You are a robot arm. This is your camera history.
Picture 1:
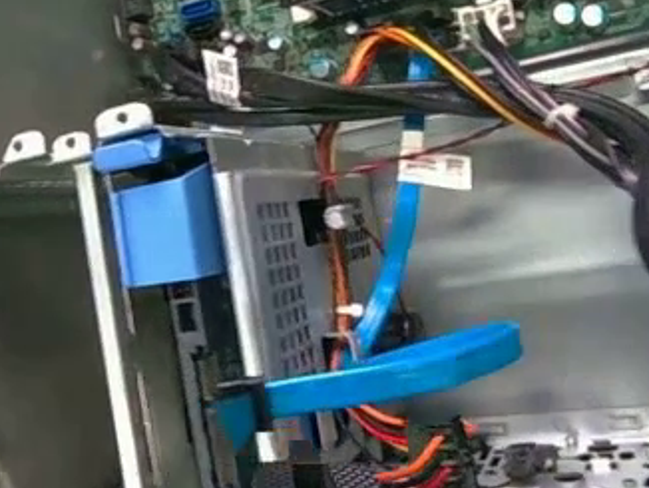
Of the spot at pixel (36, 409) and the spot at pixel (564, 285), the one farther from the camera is the spot at pixel (564, 285).
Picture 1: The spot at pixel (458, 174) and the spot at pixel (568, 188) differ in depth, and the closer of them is the spot at pixel (458, 174).
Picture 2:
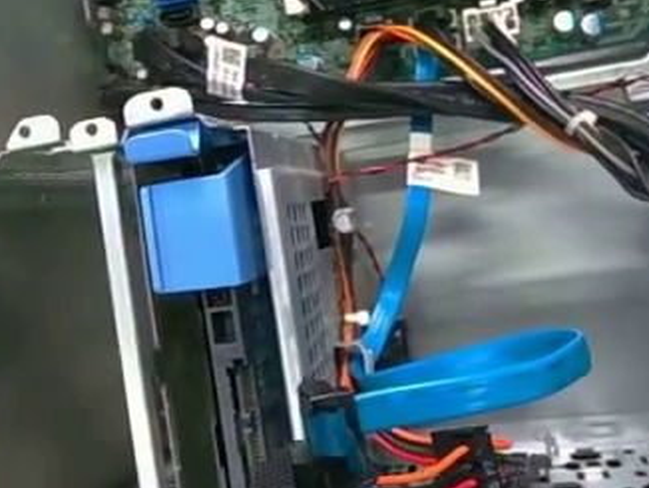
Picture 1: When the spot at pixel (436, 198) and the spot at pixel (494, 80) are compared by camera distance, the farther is the spot at pixel (436, 198).
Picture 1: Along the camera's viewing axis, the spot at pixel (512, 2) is 0.301 m out.
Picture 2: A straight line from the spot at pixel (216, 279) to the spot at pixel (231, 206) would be 0.018 m long.
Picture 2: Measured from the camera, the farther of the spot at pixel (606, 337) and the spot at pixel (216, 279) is the spot at pixel (606, 337).
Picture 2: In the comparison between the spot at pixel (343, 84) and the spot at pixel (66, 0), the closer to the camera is the spot at pixel (343, 84).
